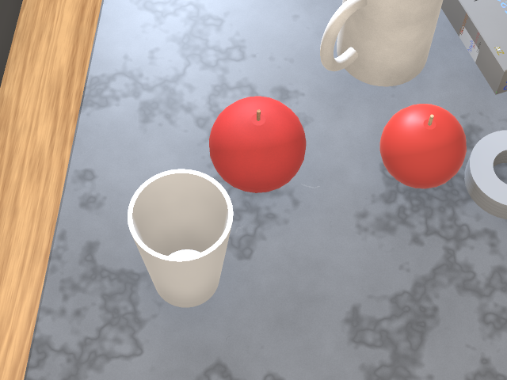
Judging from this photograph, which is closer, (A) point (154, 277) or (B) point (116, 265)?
(A) point (154, 277)

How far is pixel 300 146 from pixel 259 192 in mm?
47

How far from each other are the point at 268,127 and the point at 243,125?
0.017 metres

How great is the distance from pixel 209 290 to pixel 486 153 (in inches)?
9.04

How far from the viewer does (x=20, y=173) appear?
155.4 centimetres

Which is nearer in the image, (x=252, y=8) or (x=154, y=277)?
(x=154, y=277)

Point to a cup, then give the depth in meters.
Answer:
[181, 229], 0.679 meters

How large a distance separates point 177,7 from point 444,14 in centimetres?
21.9

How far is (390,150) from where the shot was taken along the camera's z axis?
2.296ft

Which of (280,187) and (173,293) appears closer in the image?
(173,293)

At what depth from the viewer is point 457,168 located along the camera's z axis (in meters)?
0.702

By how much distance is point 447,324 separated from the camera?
678 millimetres

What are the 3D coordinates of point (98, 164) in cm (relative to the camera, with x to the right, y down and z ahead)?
(-11.5, -1.9, 73.8)

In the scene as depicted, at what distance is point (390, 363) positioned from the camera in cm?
66.3

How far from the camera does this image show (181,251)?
27.48 inches

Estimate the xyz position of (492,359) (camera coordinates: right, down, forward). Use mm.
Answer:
(161, 114, 665)

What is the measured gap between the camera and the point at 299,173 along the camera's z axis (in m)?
0.737

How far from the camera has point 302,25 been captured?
808 millimetres
